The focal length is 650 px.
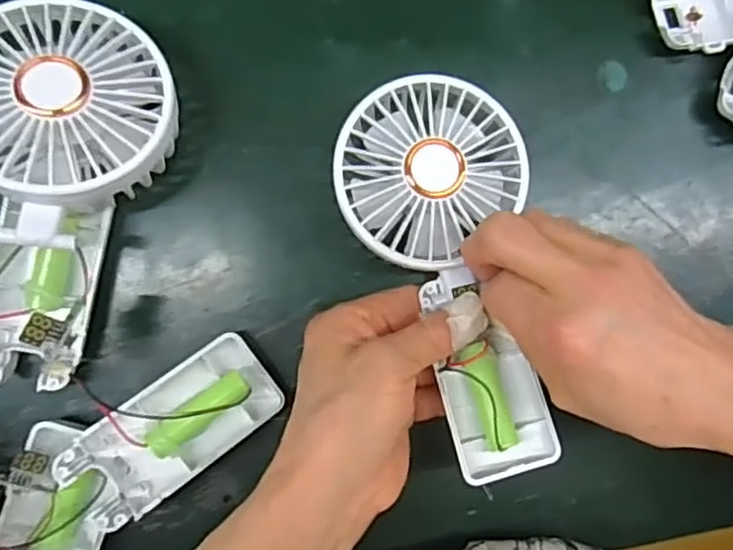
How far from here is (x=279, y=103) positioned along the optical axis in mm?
323

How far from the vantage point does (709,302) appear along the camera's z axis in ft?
1.096

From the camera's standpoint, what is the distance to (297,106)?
0.322m

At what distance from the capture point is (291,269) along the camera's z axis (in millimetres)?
323

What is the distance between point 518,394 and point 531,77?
163mm

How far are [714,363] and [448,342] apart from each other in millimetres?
105

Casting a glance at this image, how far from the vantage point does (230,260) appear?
1.076ft

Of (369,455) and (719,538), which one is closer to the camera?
(369,455)

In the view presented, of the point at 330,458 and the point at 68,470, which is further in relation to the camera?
the point at 68,470

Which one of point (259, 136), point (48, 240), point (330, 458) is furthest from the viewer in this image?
point (259, 136)

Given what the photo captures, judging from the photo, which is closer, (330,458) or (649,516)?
(330,458)

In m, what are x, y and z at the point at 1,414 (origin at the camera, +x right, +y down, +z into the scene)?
(-0.166, 0.064, 0.329)

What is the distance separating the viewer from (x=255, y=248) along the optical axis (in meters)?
0.326

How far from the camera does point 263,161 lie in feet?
1.068

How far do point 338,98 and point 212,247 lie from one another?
0.095m

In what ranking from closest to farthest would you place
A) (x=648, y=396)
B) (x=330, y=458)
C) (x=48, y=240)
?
1. (x=648, y=396)
2. (x=330, y=458)
3. (x=48, y=240)

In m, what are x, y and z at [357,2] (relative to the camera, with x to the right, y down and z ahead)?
(-0.003, -0.137, 0.326)

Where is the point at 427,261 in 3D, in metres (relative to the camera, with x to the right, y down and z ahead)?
(0.029, -0.006, 0.285)

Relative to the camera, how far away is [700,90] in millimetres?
340

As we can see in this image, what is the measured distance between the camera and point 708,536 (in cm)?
33.9

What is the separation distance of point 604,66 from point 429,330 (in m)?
0.179

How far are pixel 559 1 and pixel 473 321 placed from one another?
7.17 inches
